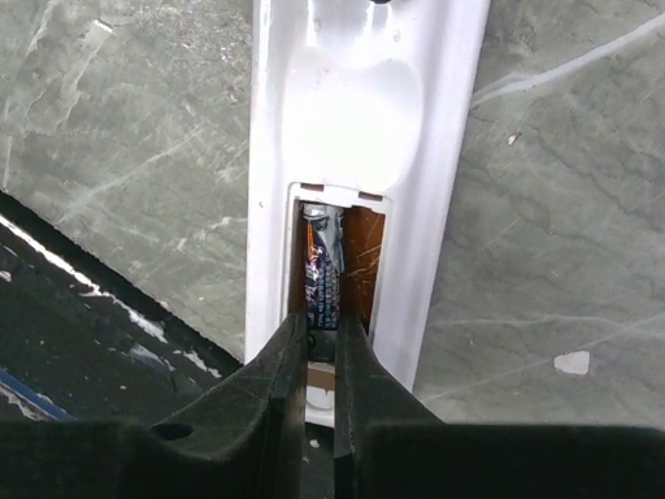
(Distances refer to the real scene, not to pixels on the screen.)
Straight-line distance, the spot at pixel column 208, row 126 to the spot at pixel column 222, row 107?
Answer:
0.7 cm
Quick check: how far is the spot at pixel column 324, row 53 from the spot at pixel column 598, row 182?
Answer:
7.3 cm
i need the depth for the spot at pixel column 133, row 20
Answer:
14.1 cm
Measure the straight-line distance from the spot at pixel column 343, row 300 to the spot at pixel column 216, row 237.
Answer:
4.5 cm
